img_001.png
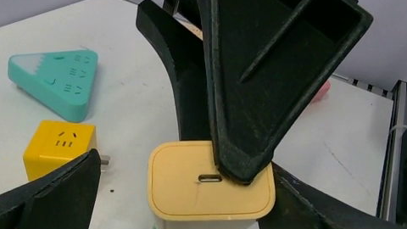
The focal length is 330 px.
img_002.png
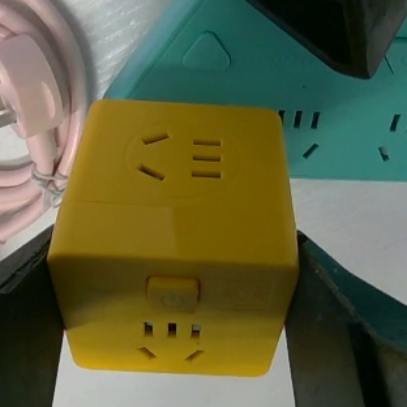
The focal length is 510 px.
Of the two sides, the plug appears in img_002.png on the left.
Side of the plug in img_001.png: left.
